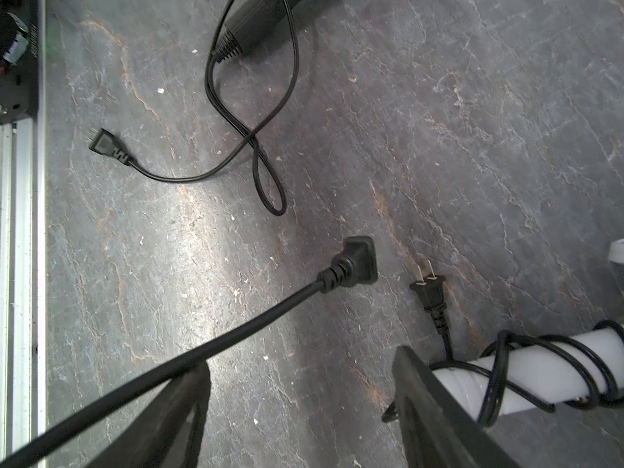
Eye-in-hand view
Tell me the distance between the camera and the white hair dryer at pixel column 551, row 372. 0.193 meters
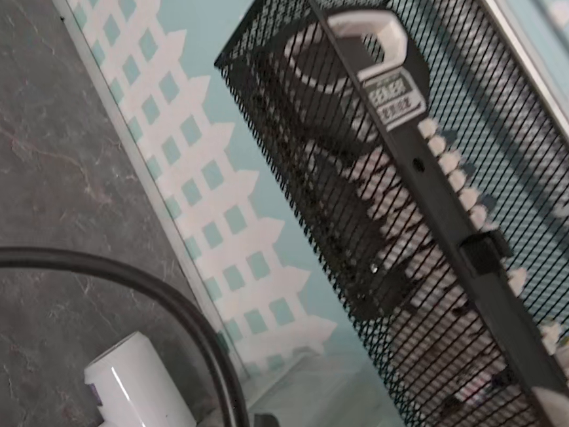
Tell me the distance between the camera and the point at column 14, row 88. 0.496 meters
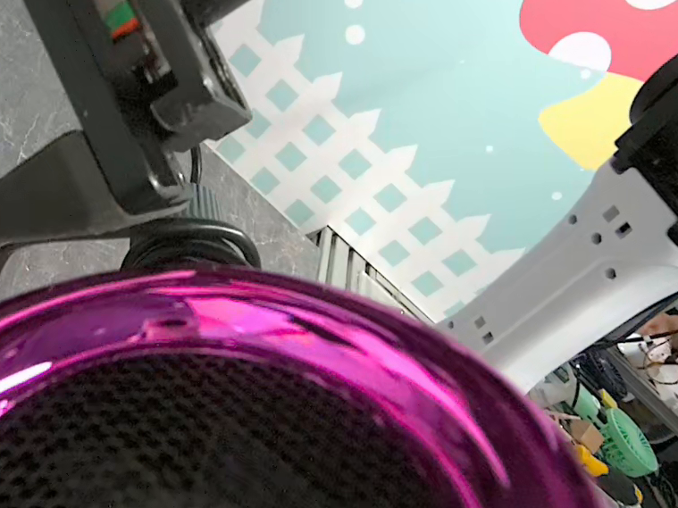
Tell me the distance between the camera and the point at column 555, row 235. 0.397 meters
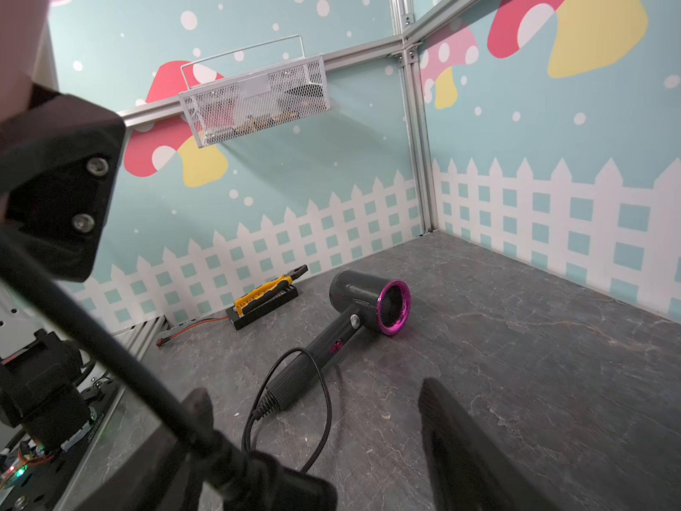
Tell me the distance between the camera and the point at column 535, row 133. 0.479 meters
